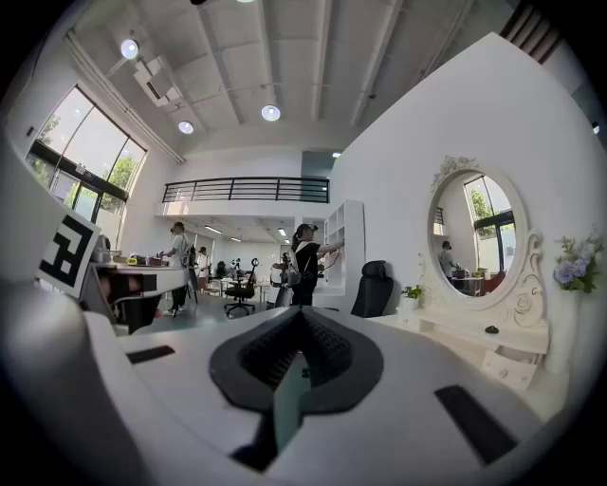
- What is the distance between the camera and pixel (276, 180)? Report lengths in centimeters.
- Its depth is about 404.9 centimeters.
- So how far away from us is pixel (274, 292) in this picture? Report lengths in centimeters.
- Roughly 280.8 centimeters from the viewpoint.
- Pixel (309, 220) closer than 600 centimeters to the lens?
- Yes
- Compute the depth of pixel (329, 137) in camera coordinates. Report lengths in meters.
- It's roughly 4.140 meters from the lens.
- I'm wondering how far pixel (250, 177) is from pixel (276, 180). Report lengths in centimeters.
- 79.0 centimeters or so.
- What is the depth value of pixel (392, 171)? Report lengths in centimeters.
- Approximately 106.0 centimeters.
